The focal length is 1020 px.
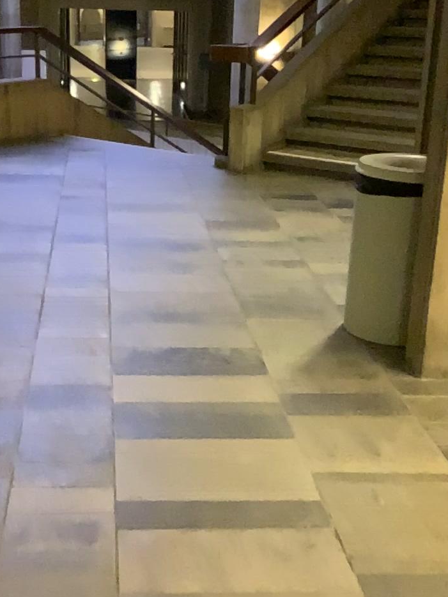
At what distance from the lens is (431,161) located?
3.93m

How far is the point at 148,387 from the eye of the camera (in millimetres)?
3688

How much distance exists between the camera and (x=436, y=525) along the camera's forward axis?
2.86 metres

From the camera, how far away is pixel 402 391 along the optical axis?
380cm

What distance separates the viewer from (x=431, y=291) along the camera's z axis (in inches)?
154

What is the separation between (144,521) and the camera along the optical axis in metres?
2.79

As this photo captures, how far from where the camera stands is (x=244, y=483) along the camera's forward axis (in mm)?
3039

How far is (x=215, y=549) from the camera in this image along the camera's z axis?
267 cm
